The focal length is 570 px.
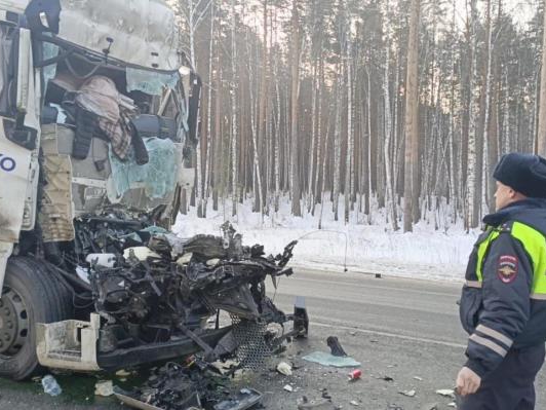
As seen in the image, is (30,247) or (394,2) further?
(394,2)

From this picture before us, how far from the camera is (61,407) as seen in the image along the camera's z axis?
426cm

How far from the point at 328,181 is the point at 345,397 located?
1563 inches

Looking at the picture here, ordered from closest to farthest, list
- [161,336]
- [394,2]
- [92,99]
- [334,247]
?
[161,336] → [92,99] → [334,247] → [394,2]

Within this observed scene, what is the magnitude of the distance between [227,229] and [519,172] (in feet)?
9.50

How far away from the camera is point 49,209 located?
4.80 metres

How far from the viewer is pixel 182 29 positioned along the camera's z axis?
27.2m

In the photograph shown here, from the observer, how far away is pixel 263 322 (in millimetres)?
4785

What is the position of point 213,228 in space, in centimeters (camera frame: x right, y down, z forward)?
(-251, 100, 2420)

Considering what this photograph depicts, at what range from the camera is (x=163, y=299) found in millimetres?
4446

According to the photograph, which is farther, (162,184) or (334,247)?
(334,247)

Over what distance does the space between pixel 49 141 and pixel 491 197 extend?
23203 millimetres

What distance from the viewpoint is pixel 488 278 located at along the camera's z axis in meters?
2.62

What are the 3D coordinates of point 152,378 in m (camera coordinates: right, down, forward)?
(-0.96, 1.38, 4.51)

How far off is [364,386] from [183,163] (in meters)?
3.32

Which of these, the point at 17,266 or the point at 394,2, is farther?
the point at 394,2

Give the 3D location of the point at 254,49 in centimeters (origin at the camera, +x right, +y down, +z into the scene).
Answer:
(-110, -899, 3299)

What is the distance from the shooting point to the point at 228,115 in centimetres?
3810

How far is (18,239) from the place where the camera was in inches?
184

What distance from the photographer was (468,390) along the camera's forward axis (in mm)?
2567

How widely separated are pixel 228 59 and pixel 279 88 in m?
5.65

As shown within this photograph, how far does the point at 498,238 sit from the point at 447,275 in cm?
1062

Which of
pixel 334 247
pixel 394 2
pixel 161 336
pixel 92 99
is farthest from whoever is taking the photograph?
pixel 394 2
